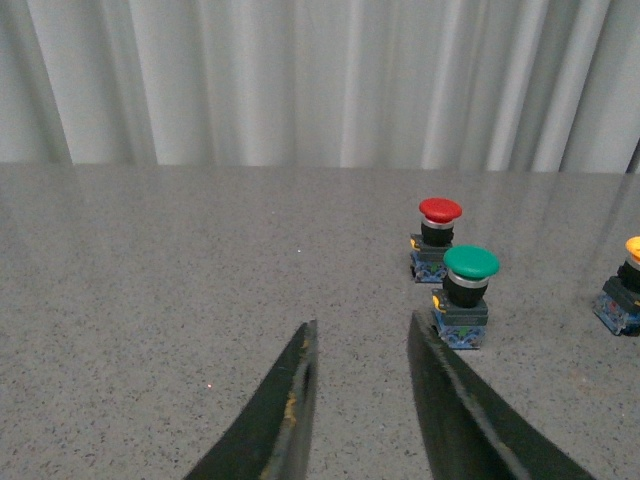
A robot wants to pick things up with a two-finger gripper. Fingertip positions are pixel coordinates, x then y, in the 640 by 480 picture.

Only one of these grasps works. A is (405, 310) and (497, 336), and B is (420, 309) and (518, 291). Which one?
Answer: B

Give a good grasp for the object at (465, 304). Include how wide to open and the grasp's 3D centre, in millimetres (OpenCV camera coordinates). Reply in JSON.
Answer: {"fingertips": [[422, 283], [506, 303]], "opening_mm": 59, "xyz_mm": [105, 34, 290]}

